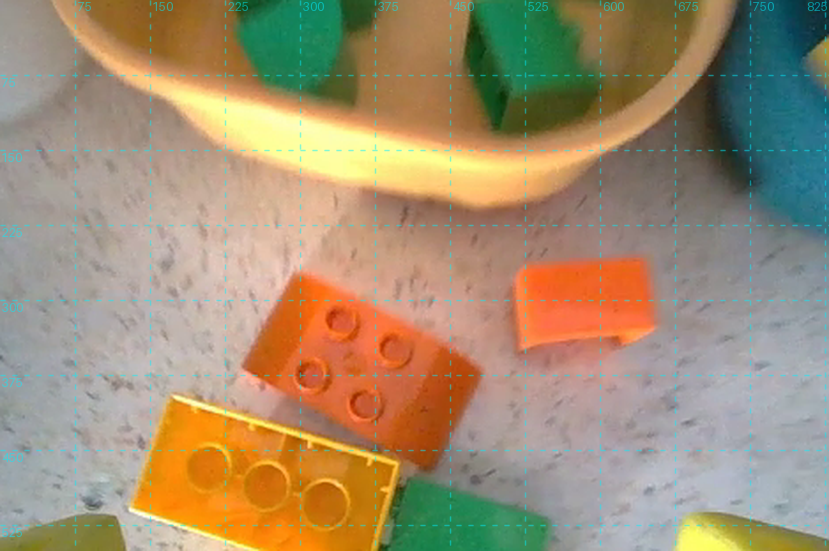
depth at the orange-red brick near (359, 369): 18.2 centimetres.
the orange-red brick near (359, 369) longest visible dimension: 6.0 centimetres.
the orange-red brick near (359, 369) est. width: 3.1 centimetres.
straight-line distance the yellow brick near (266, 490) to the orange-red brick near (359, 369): 3.9 centimetres.
